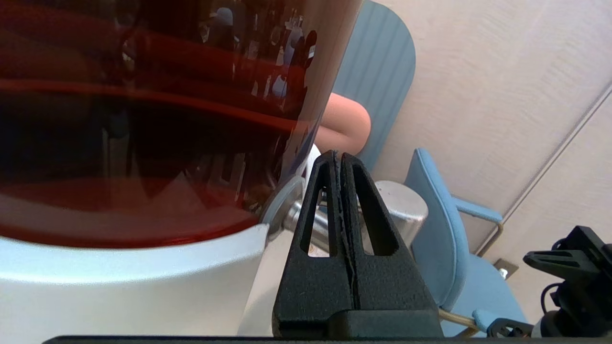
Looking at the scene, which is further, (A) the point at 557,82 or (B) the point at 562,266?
(A) the point at 557,82

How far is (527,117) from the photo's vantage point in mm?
1033

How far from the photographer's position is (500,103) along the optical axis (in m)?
1.027

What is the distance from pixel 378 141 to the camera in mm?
1117

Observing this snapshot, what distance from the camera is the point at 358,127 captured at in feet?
3.515

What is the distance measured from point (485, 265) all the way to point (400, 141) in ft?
2.032

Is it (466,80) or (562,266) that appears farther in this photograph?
(466,80)

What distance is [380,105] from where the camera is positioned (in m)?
1.056

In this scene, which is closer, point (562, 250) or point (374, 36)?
point (562, 250)

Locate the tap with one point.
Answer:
(404,215)

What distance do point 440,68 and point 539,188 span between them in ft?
1.960

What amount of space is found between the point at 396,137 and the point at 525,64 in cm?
44.6

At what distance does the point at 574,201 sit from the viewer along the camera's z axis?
1142mm

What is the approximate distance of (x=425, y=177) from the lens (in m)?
0.807

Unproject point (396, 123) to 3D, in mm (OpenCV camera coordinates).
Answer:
(317, -188, 1115)

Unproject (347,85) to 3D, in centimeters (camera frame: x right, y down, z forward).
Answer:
(13.3, -30.1, 104.2)

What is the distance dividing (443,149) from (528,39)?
1.345ft

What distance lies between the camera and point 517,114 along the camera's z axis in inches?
40.70
